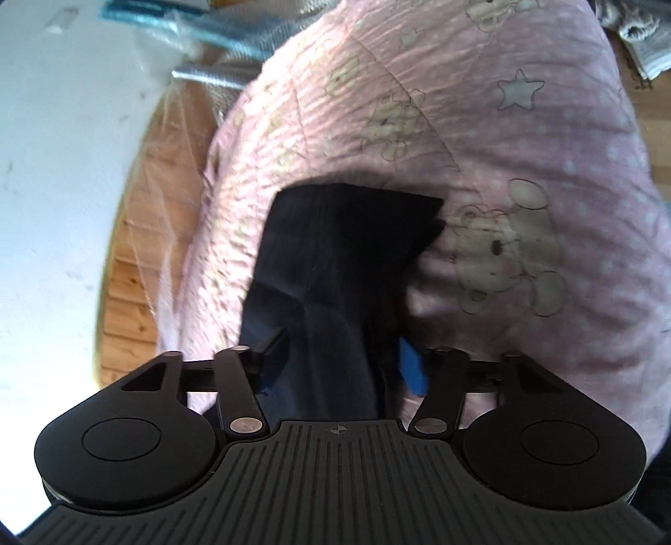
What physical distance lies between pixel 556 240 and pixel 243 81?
2.572ft

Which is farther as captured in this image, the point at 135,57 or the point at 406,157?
the point at 135,57

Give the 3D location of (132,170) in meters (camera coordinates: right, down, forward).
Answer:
(-0.466, -0.223, 0.564)

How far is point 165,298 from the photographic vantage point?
2.021 ft

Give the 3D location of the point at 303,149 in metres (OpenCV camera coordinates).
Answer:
(-0.037, -0.117, 0.288)

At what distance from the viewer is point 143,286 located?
0.619m

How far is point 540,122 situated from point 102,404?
0.192 meters

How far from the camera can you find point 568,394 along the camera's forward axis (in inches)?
2.37

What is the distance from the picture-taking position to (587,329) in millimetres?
87

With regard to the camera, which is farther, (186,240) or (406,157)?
(186,240)

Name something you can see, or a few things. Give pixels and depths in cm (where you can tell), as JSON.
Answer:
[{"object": "blanket", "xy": [525, 125], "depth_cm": 12.1}, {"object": "white wall", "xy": [62, 168]}]

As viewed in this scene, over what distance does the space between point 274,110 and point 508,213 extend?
1.257 feet

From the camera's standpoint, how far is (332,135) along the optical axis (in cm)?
25.5

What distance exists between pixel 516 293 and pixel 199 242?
51.5cm

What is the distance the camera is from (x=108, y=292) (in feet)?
1.864

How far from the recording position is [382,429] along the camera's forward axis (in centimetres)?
5.8

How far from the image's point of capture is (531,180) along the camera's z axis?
0.381 ft
